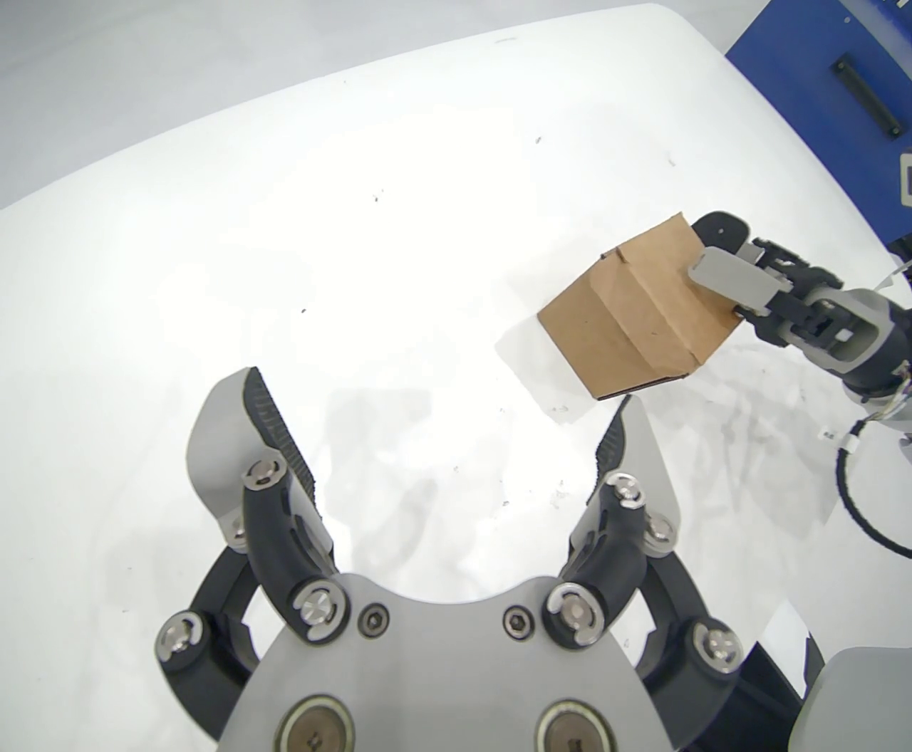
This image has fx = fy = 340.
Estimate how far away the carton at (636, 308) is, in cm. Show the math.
Actual size ~ 8.8 cm
Opposite edges: (603, 253), (678, 378)
Apparent size = sqrt((678 - 603)**2 + (378 - 253)**2) = 146 px
Depth = focal length * actual size / apparent size = 340 * 8.8 / 146 = 20.5 cm
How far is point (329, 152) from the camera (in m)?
0.273
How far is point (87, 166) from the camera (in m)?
0.231
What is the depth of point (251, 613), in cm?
18.4
